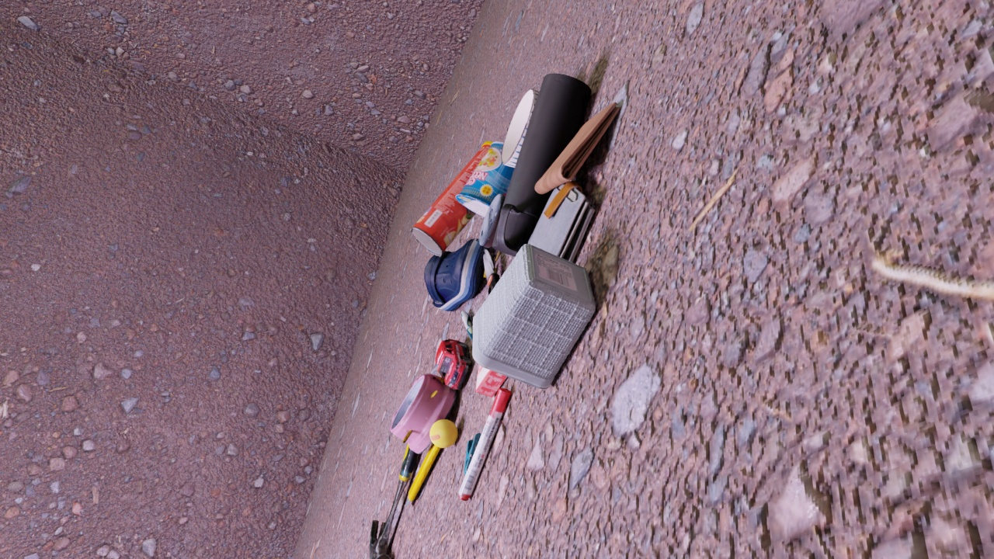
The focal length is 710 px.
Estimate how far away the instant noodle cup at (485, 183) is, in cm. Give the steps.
Edge pixels: (503, 143), (462, 205)
True size across the line of sight ≈ 12.1 cm
Size in pixels = √((503 − 462)² + (205 − 143)²) = 74 px
Depth = focal length × true size / size in pixels = 710 × 12.1 / 74 = 116.1 cm
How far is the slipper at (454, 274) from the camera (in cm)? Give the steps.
Edge pixels: (477, 239), (439, 309)
True size across the line of sight ≈ 14.1 cm
Size in pixels = √((477 − 439)² + (309 − 239)²) = 80 px
Depth = focal length × true size / size in pixels = 710 × 14.1 / 80 = 125.1 cm
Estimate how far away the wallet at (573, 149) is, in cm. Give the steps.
Edge pixels: (616, 102), (541, 195)
True size across the line of sight ≈ 14.5 cm
Size in pixels = √((616 − 541)² + (195 − 102)²) = 119 px
Depth = focal length × true size / size in pixels = 710 × 14.5 / 119 = 86.5 cm
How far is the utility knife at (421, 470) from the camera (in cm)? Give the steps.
Edge pixels: (436, 446), (409, 501)
True size across the line of sight ≈ 9.5 cm
Size in pixels = √((436 − 409)² + (501 − 446)²) = 61 px
Depth = focal length × true size / size in pixels = 710 × 9.5 / 61 = 110.6 cm
